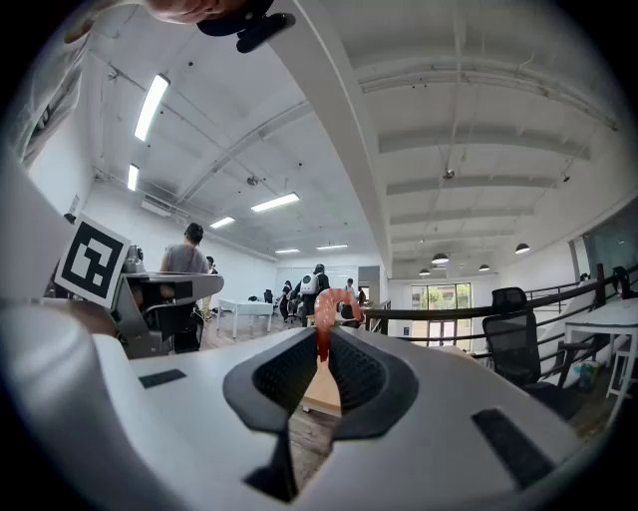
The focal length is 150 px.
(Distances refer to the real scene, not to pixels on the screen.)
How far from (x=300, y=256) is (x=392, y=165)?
5052mm

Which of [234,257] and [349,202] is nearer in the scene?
[349,202]

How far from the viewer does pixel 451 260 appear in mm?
5717

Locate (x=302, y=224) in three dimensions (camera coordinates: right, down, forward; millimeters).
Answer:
(-771, -1179, 5854)

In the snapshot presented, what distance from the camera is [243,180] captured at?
342.7 cm

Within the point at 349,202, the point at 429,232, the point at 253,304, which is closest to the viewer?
the point at 253,304

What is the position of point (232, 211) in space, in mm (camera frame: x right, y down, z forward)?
(-3271, -1569, 4952)

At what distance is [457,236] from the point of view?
15.493 ft

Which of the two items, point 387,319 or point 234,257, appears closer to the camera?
point 387,319

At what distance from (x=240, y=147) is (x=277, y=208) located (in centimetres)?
255.7

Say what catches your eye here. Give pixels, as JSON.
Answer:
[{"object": "shrimp", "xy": [328, 305]}]

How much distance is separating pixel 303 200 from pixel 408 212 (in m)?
3.326

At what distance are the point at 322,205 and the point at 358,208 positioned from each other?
1.120 meters

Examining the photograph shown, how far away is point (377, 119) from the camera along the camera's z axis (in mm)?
1874

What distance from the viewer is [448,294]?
5.560 m

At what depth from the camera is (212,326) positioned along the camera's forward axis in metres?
3.352

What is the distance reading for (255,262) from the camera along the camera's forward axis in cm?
665.8

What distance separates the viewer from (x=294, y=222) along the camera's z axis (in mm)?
5742
